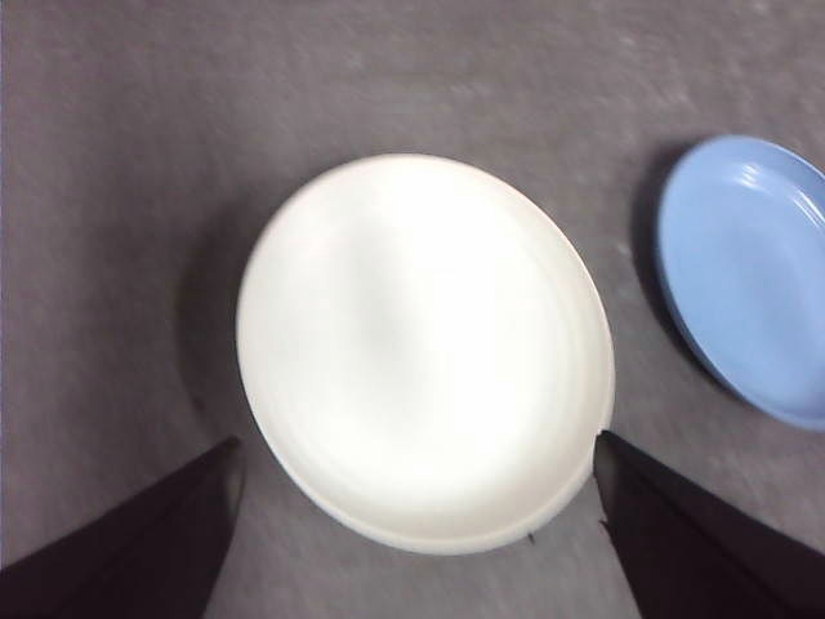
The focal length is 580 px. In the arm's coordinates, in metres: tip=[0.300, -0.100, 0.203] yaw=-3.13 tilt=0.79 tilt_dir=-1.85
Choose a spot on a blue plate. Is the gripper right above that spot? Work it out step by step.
Blue plate: pixel (754, 276)
Going straight down, the gripper lands at: (327, 505)
Error right in the picture ≈ 0.291 m
Error up in the picture ≈ 0.159 m
Picture right, in the arm's axes = (cos(yaw), sin(yaw)) = (cos(-3.13), sin(-3.13)) = (-1.000, -0.012)
Picture up, in the arm's axes = (-sin(yaw), cos(yaw)) = (0.012, -1.000)
Move = error right × picture right + error up × picture up = 0.291 × (-1.000, -0.012) + 0.159 × (0.012, -1.000) = (-0.289, -0.162) m
Target = tip + move = (0.300, -0.100) + (-0.289, -0.162) = (0.011, -0.262) m
Length of the move = √((-0.289)² + (-0.162)²) = 0.331 m
Lined up (within 0.02 m)? 0.331 ≥ 0.02, so no
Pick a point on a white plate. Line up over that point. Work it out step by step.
White plate: pixel (426, 350)
Going straight down, the gripper lands at: (327, 505)
Error right in the picture ≈ 0.052 m
Error up in the picture ≈ 0.083 m
Picture right, in the arm's axes = (cos(yaw), sin(yaw)) = (cos(-3.13), sin(-3.13)) = (-1.000, -0.012)
Picture up, in the arm's axes = (-sin(yaw), cos(yaw)) = (0.012, -1.000)
Move = error right × picture right + error up × picture up = 0.052 × (-1.000, -0.012) + 0.083 × (0.012, -1.000) = (-0.051, -0.084) m
Target = tip + move = (0.300, -0.100) + (-0.051, -0.084) = (0.249, -0.184) m
Length of the move = √((-0.051)² + (-0.084)²) = 0.098 m
Already lined up (within 0.02 m)? 0.098 ≥ 0.02, so no
